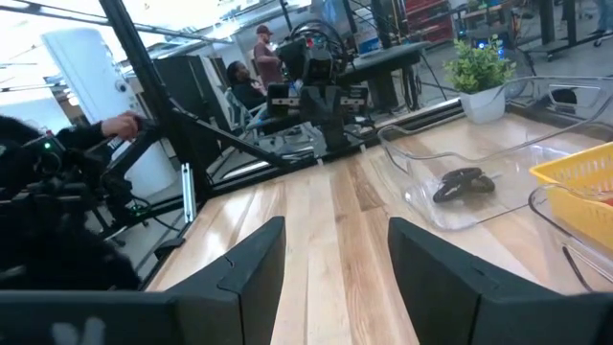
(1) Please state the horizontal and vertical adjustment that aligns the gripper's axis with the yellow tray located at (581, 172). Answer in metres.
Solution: Right: 0.291 metres; down: 0.061 metres
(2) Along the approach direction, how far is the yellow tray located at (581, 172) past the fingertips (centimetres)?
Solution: About 22.3 centimetres
